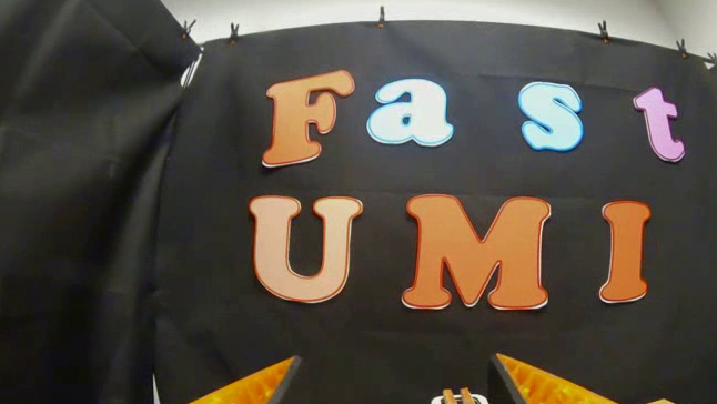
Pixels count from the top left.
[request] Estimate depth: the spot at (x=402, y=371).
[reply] 755 mm
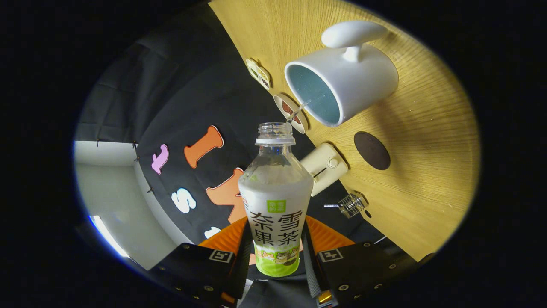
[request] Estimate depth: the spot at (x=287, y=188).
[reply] 87 mm
